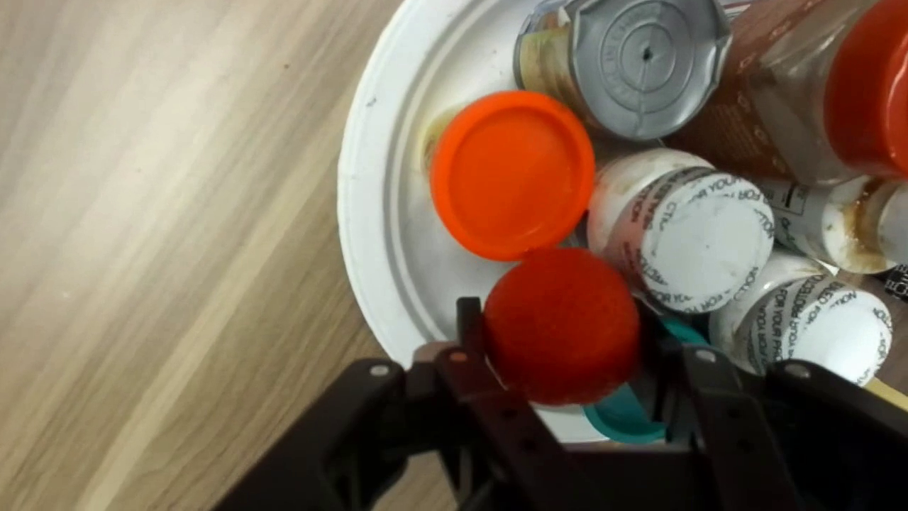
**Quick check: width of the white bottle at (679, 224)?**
about 5.0 cm

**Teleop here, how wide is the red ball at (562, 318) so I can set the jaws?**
about 4.2 cm

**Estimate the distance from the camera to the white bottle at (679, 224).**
about 13.7 cm

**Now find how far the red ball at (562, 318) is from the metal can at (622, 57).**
about 7.2 cm

